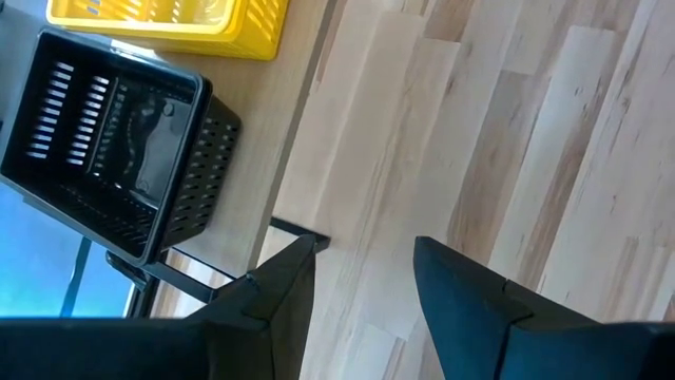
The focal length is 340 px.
[request] The distance from the gripper fingertips to the black basket @ <122, 138> is what? Roughly is fine.
[reply] 0.27 meters
[request] gap between jaw tips and the yellow basket @ <230, 27>? Roughly is fine.
[reply] 0.15 meters
